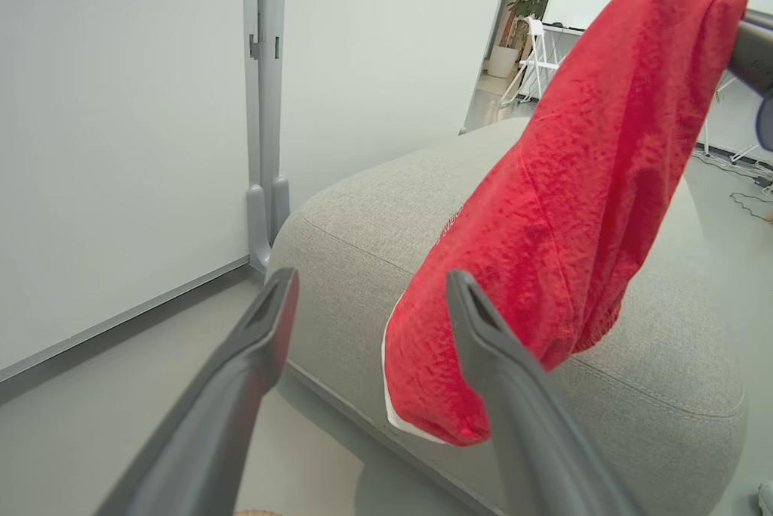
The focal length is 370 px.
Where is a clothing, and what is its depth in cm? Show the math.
Location: (550, 233)
Edge pixels: (499, 161), (645, 256)
Size in the image = √((645 − 499)² + (256 − 161)²) = 174 px
True size ≈ 10.1 cm
Distance from the camera = focal length × true size ÷ size in the image = 370 × 10.1 ÷ 174 = 21.5 cm
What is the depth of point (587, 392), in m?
0.321
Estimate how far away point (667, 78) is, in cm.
17.2
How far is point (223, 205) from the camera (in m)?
0.701
